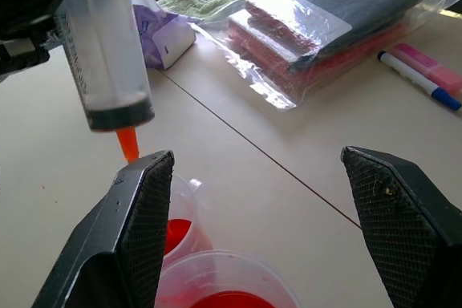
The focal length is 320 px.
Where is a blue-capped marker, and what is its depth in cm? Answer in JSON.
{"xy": [437, 93], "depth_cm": 36.1}
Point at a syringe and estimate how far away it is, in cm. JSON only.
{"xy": [93, 16], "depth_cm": 14.5}
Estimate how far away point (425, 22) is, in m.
0.47
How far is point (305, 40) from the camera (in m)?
0.40
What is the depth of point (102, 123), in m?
0.17
